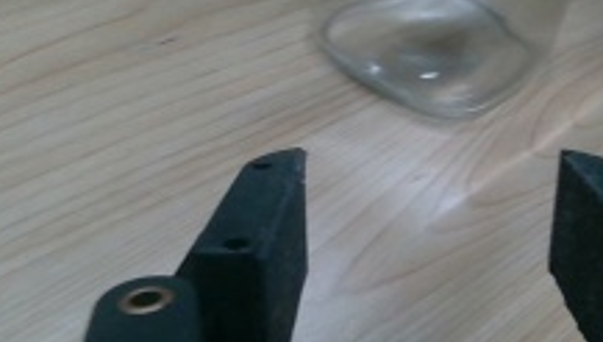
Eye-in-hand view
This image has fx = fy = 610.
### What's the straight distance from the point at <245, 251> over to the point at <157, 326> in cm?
1.4 cm

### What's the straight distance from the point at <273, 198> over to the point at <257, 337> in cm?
2.0 cm

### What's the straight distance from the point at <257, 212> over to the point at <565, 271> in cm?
5.7 cm

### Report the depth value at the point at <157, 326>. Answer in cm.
6.7 cm

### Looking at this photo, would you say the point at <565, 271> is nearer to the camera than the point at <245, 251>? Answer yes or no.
no

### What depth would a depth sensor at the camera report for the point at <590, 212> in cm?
8.8 cm

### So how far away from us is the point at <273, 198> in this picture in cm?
8.9 cm

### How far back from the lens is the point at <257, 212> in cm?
8.5 cm

